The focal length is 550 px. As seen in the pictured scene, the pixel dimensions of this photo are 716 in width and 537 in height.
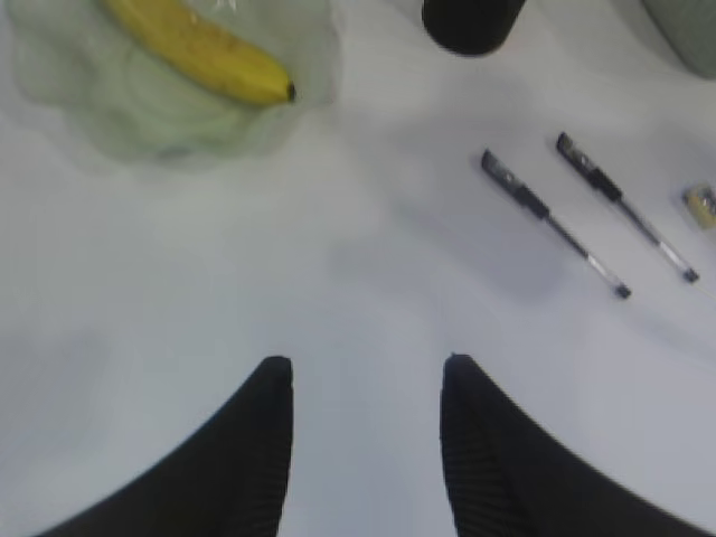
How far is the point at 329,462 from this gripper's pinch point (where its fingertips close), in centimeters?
24.6

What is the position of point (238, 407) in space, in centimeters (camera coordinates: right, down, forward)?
(-2.1, 2.7, 9.4)

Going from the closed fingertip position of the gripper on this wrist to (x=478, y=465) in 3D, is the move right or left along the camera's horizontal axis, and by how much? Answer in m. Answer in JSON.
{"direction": "right", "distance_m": 0.017}

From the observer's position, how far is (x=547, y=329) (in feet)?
1.302

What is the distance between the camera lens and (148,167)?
1.300 ft

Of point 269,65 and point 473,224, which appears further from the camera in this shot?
point 473,224

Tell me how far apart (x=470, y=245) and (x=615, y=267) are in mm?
114

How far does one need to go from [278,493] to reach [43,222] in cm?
33.9

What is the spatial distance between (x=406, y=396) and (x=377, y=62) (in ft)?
0.886

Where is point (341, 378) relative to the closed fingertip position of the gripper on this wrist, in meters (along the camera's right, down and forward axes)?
(-0.014, 0.053, 0.243)

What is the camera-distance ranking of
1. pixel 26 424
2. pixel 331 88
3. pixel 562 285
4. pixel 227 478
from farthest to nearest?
pixel 331 88
pixel 562 285
pixel 26 424
pixel 227 478

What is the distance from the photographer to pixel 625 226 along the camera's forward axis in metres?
0.436

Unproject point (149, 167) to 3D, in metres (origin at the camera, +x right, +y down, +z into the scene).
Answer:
(-0.150, -0.060, 0.396)

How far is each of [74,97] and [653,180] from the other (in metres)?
0.451

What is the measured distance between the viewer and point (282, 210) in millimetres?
399

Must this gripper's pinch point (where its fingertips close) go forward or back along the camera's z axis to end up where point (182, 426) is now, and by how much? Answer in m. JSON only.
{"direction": "forward", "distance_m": 0.219}

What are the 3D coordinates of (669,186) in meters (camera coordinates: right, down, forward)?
(0.254, -0.053, 0.456)

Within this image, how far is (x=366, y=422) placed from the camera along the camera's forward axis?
356 millimetres

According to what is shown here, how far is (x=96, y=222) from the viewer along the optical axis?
0.377 metres

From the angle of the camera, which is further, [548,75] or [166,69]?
[548,75]

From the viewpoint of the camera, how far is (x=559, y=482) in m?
0.072

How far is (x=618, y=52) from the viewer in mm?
499

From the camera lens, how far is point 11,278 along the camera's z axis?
0.357 metres

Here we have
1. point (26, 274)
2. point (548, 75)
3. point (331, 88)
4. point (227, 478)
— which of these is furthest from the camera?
point (548, 75)

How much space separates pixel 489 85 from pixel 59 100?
33.0 centimetres

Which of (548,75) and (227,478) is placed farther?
(548,75)

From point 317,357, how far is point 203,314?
0.265 ft
